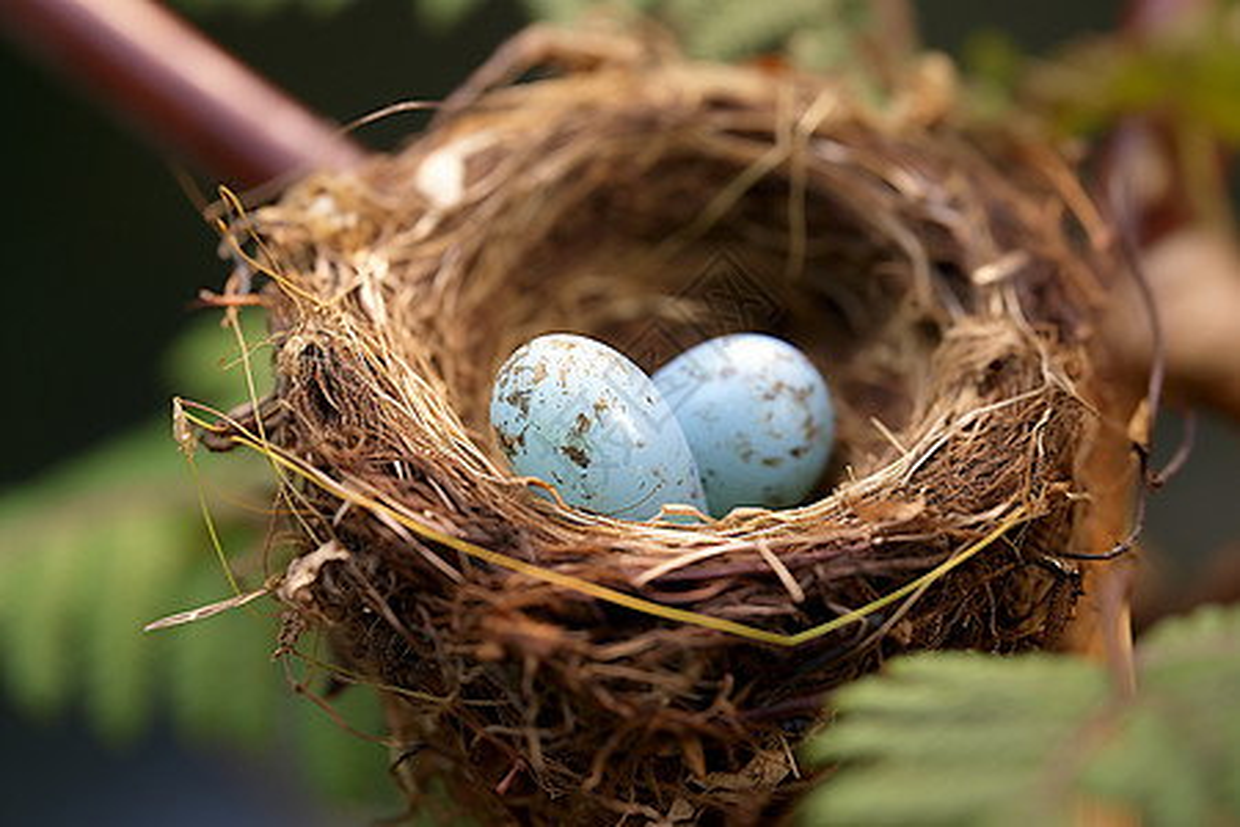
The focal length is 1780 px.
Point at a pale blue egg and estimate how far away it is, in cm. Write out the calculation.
Location: (591, 428)
Opposite edges: (505, 365), (704, 508)
Size in the image = sqrt((704 - 505)**2 + (508 - 365)**2) = 245 px
Real size ~ 2.6 cm
Distance from the camera = focal length * real size / size in the image = 1780 * 2.6 / 245 = 18.9 cm
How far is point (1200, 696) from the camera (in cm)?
13.5
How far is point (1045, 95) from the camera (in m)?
0.225
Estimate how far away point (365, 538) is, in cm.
16.7
